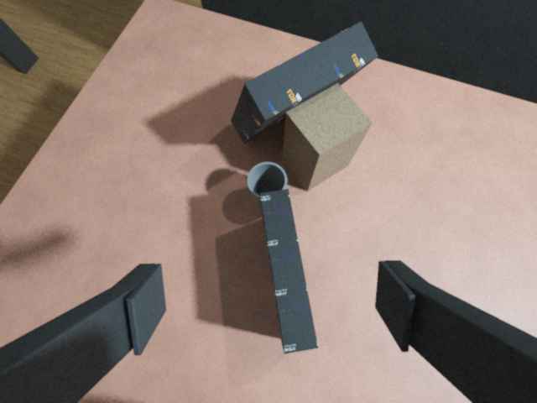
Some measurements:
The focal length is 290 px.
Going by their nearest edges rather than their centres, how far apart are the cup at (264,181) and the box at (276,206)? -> 5 mm
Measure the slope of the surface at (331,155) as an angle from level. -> 90 degrees
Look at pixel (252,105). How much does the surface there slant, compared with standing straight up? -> 1 degree
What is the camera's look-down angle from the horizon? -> 71 degrees
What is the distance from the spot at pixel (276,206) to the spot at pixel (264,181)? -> 117 mm
